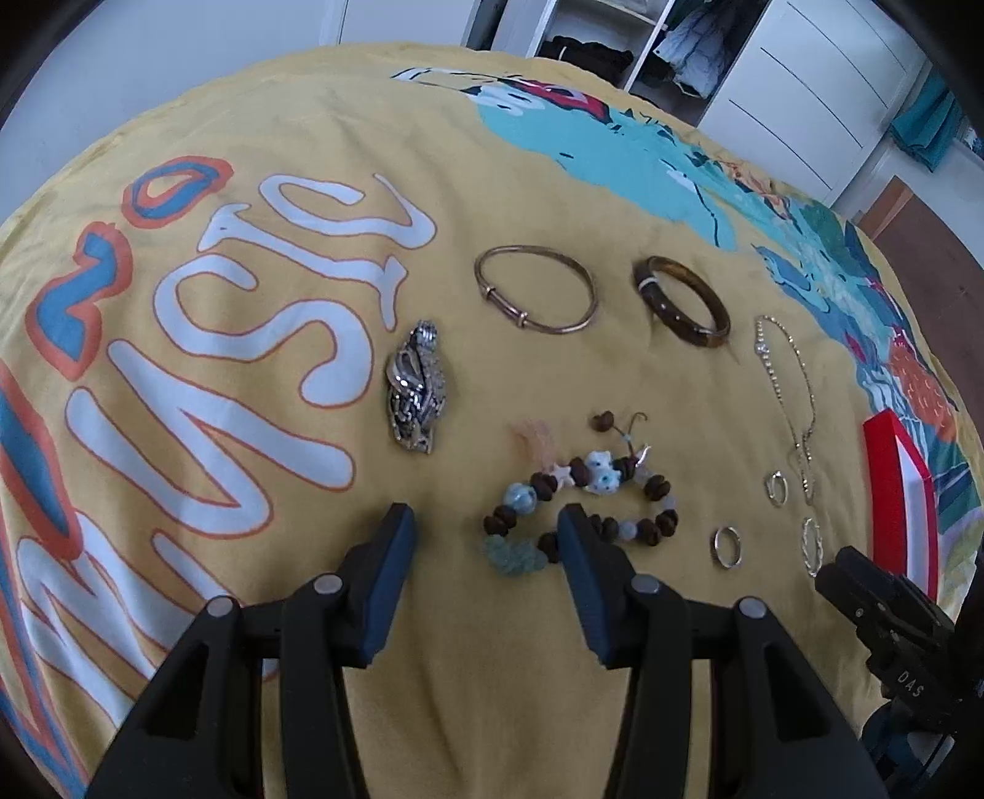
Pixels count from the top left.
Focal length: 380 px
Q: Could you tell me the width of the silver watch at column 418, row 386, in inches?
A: 0.8
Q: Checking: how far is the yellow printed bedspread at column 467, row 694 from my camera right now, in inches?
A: 3.3
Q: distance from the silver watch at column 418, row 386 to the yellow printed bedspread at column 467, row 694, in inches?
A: 4.0
